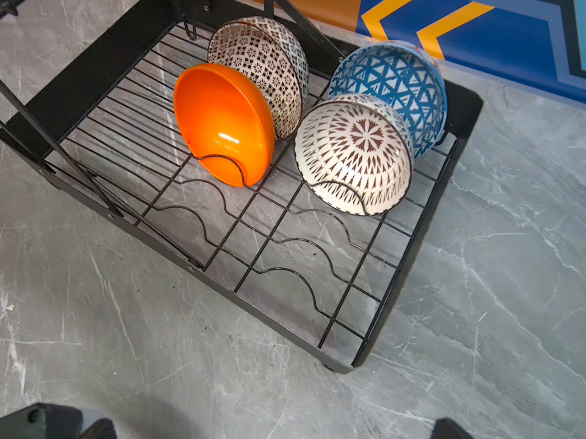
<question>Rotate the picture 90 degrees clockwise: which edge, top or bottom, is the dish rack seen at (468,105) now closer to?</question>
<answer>bottom</answer>
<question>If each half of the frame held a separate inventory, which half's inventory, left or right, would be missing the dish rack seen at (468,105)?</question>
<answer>left</answer>
